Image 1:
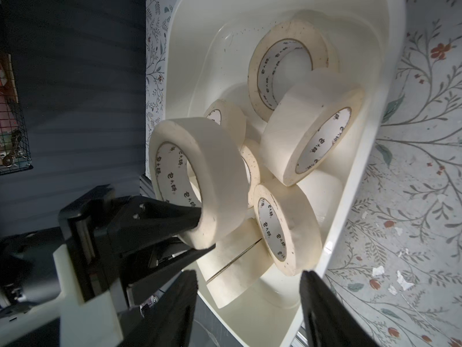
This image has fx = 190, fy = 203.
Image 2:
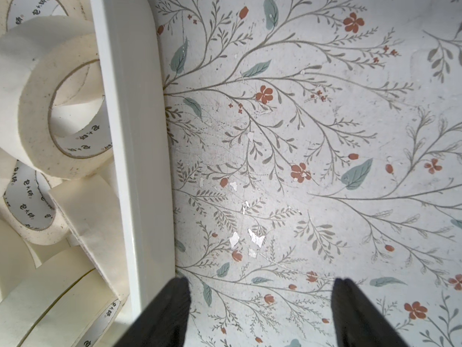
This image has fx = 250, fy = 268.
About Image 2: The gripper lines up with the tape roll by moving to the left.
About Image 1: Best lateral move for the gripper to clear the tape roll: left.
